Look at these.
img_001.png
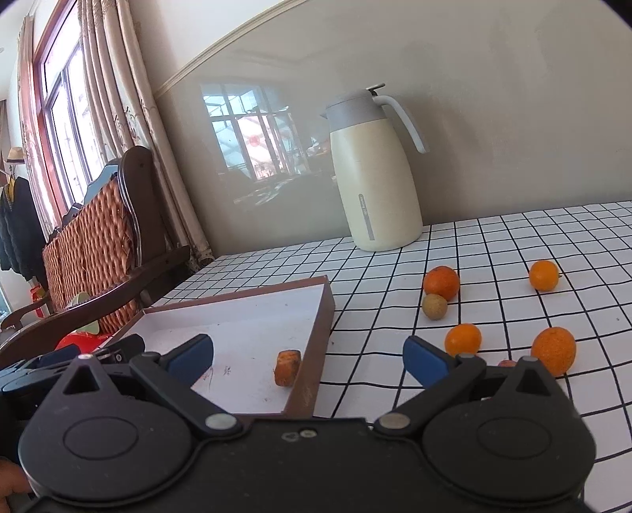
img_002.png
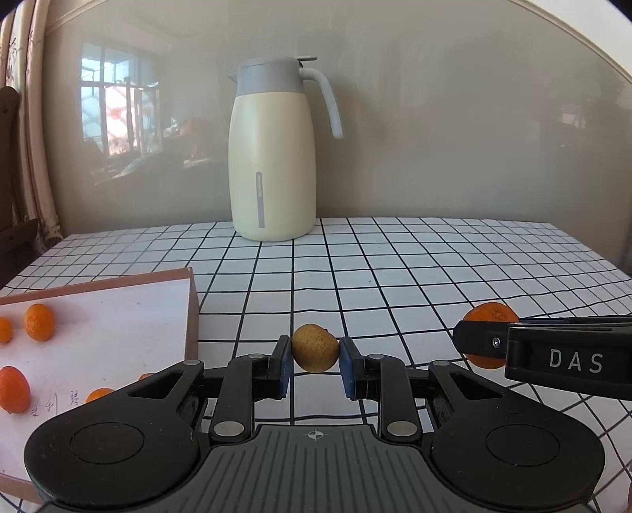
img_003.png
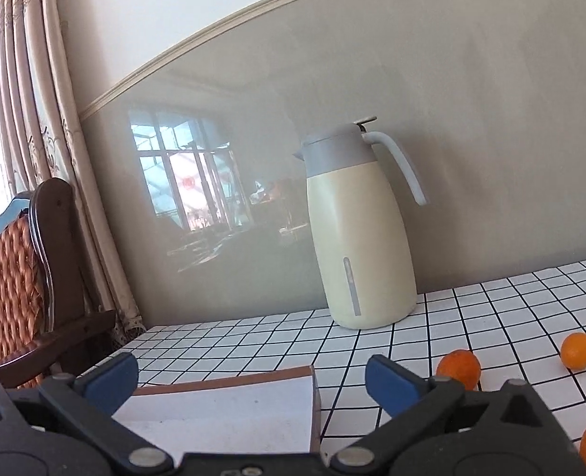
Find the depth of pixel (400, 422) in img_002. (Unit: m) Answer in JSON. {"estimate_m": 0.063}
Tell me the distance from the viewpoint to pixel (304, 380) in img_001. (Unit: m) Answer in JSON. {"estimate_m": 0.218}
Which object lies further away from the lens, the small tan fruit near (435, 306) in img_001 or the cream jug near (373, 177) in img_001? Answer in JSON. {"estimate": "cream jug"}
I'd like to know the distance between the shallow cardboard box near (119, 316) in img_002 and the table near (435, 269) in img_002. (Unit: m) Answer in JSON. {"estimate_m": 0.366}
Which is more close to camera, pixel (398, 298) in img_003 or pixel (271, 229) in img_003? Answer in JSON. {"estimate": "pixel (398, 298) in img_003"}
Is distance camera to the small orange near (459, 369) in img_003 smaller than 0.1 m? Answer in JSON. {"estimate": false}
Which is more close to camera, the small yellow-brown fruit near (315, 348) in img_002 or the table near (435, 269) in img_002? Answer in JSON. {"estimate": "small yellow-brown fruit"}
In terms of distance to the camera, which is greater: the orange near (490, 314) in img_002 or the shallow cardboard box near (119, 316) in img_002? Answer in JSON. {"estimate": "shallow cardboard box"}
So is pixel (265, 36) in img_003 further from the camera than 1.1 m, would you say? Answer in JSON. {"estimate": false}
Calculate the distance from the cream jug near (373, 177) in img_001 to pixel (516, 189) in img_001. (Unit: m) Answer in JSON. {"estimate_m": 0.295}
